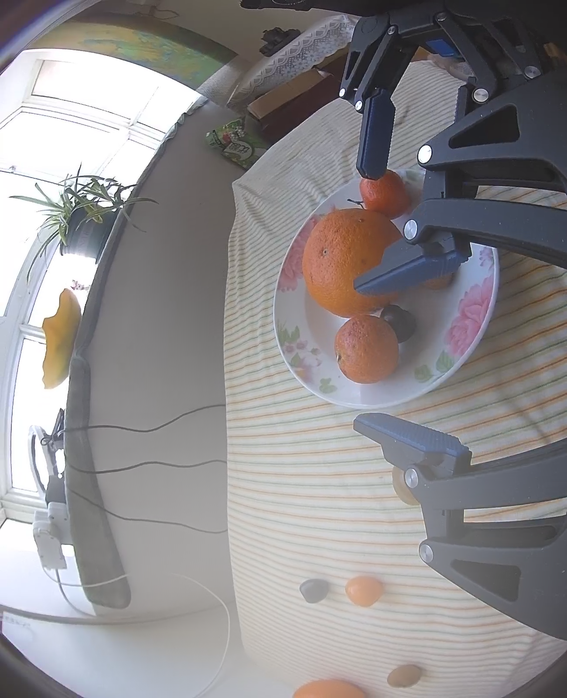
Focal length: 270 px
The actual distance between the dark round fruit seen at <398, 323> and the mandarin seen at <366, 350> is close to 4 cm.
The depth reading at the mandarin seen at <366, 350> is 13 cm.
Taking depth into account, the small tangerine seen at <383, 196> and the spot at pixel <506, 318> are 11 cm apart.
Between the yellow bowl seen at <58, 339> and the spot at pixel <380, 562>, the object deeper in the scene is the yellow bowl seen at <58, 339>.
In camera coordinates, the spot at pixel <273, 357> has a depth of 27 cm.
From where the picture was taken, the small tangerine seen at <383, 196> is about 14 cm away.
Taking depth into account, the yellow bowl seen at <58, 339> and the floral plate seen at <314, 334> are 39 cm apart.
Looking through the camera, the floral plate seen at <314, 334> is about 21 cm away.
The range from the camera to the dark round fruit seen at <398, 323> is 15 cm.
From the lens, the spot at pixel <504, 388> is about 11 cm away.
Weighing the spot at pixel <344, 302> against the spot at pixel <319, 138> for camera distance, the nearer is the spot at pixel <344, 302>.
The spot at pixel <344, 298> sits 15 cm from the camera.
